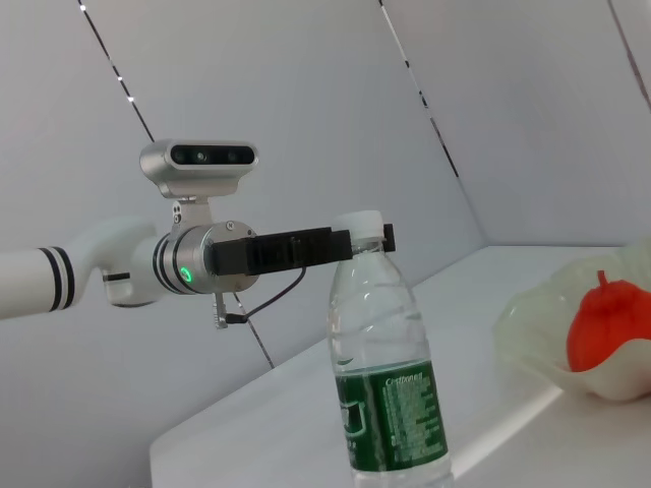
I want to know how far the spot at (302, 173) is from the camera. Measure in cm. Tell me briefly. Approximately 92.9 centimeters.
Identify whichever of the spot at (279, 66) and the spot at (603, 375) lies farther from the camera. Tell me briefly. My answer is the spot at (279, 66).
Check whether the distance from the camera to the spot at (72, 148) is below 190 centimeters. Yes.
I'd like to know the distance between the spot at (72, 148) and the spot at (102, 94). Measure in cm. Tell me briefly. It's about 8.4 centimeters.
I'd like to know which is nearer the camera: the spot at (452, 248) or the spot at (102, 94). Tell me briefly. The spot at (102, 94) is nearer.
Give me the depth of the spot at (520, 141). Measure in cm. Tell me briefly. About 82.6 centimeters.
